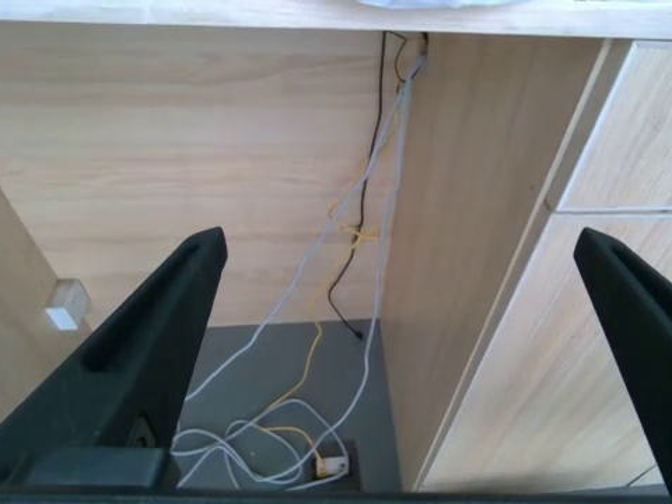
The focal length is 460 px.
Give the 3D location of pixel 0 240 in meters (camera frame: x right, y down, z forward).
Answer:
(-0.608, -0.021, 0.882)

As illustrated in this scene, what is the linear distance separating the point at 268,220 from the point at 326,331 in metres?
0.37

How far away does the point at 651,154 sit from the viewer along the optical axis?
323mm

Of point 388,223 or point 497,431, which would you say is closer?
point 497,431

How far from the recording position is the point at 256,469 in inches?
39.33

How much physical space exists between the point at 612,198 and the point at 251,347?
966 millimetres

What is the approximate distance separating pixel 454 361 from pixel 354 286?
21.78 inches

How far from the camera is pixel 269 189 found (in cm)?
92.3

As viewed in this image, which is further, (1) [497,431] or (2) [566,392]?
(1) [497,431]

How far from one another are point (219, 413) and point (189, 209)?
47.2 cm

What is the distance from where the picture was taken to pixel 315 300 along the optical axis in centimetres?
116.9

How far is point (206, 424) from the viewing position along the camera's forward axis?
3.467 ft

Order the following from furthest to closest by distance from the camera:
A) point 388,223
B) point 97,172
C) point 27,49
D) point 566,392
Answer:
1. point 388,223
2. point 97,172
3. point 27,49
4. point 566,392

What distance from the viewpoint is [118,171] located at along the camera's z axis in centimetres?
87.9

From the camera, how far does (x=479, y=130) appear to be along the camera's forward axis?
0.48 meters

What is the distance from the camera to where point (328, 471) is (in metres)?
0.98

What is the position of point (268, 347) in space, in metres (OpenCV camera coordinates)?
(-0.171, 0.244, 1.170)

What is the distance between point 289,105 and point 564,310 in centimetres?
55.9

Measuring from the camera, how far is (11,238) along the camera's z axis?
908 millimetres

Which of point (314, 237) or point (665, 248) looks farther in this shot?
point (314, 237)

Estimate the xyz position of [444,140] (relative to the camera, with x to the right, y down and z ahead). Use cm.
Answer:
(14.2, -14.5, 60.8)

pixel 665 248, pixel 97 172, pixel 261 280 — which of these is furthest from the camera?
pixel 261 280

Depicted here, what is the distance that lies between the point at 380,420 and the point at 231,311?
45.3 cm
